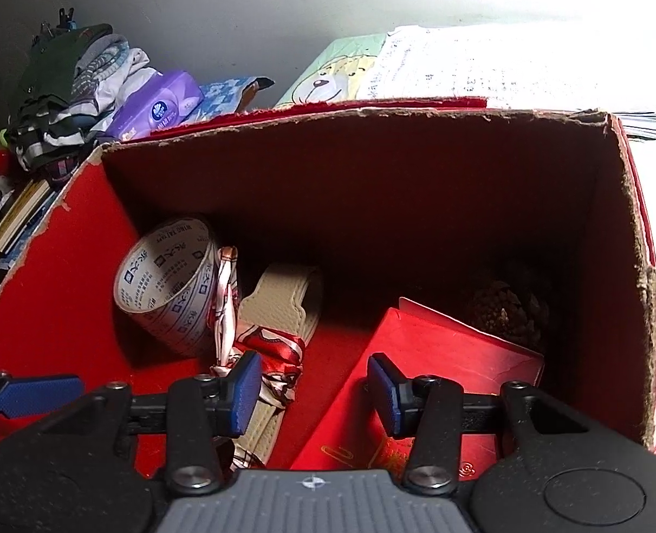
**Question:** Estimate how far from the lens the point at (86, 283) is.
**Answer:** Estimated at 22.9 centimeters.

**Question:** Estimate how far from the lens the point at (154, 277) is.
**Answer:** Estimated at 27.8 centimeters.

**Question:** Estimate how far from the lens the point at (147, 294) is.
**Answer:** Estimated at 27.3 centimeters.

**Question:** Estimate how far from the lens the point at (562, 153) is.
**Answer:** Estimated at 12.7 centimeters.

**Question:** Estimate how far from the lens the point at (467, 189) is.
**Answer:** Estimated at 16.1 centimeters.

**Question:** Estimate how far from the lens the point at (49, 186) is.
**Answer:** Estimated at 58.4 centimeters.

